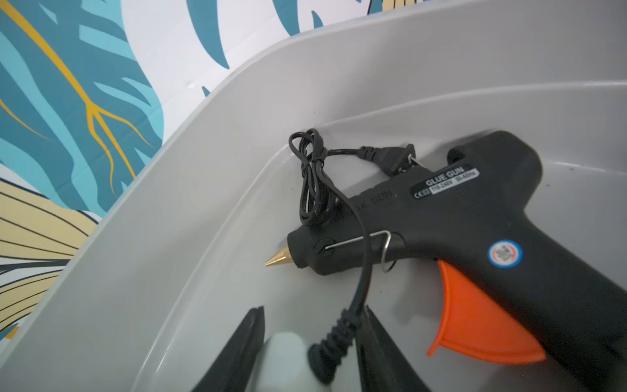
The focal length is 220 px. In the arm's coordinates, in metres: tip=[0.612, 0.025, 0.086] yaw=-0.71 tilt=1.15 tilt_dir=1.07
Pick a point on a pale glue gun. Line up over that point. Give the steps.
Pale glue gun: at (283, 353)
Where the gripper would land: (346, 333)
Gap right in the image ≈ 0.000 m
Gap up in the image ≈ -0.012 m
Image right, in the arm's axes = (cos(yaw), sin(yaw)) = (cos(-0.71), sin(-0.71)) = (0.758, -0.652)
Image up, in the arm's axes = (-sin(yaw), cos(yaw)) = (0.652, 0.758)
Move = gap right × image right + gap up × image up = 0.000 × (0.758, -0.652) + (-0.012) × (0.652, 0.758) = (-0.008, -0.009) m
New position = tip + move = (0.612, 0.025) + (-0.008, -0.009) = (0.604, 0.016) m
Distance to move = √((-0.008)² + (-0.009)²) = 0.012 m
Lined up already (within 0.02 m)? 0.012 < 0.02, so yes
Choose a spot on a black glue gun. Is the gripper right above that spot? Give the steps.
Black glue gun: at (458, 216)
Where the gripper would land: (346, 333)
Gap right in the image ≈ 0.072 m
Gap up in the image ≈ 0.042 m
Image right, in the arm's axes = (cos(yaw), sin(yaw)) = (cos(-0.71), sin(-0.71)) = (0.758, -0.652)
Image up, in the arm's axes = (-sin(yaw), cos(yaw)) = (0.652, 0.758)
Move = gap right × image right + gap up × image up = 0.072 × (0.758, -0.652) + 0.042 × (0.652, 0.758) = (0.082, -0.015) m
New position = tip + move = (0.612, 0.025) + (0.082, -0.015) = (0.694, 0.010) m
Distance to move = √(0.082² + (-0.015)²) = 0.083 m
Lined up (within 0.02 m)? 0.083 ≥ 0.02, so no
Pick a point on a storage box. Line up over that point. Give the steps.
Storage box: at (169, 204)
Where the gripper would land: (346, 333)
Gap right in the image ≈ -0.111 m
Gap up in the image ≈ 0.077 m
Image right, in the arm's axes = (cos(yaw), sin(yaw)) = (cos(-0.71), sin(-0.71)) = (0.758, -0.652)
Image up, in the arm's axes = (-sin(yaw), cos(yaw)) = (0.652, 0.758)
Move = gap right × image right + gap up × image up = -0.111 × (0.758, -0.652) + 0.077 × (0.652, 0.758) = (-0.034, 0.131) m
New position = tip + move = (0.612, 0.025) + (-0.034, 0.131) = (0.578, 0.156) m
Distance to move = √((-0.034)² + 0.131²) = 0.135 m
Lined up already (within 0.02 m)? 0.135 ≥ 0.02, so no
